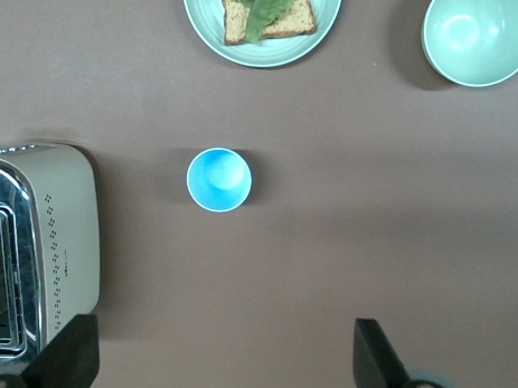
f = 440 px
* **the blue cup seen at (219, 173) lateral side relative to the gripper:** left
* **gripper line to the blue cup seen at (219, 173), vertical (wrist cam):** 3 centimeters up
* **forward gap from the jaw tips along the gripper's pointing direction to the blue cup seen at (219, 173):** 43 centimeters
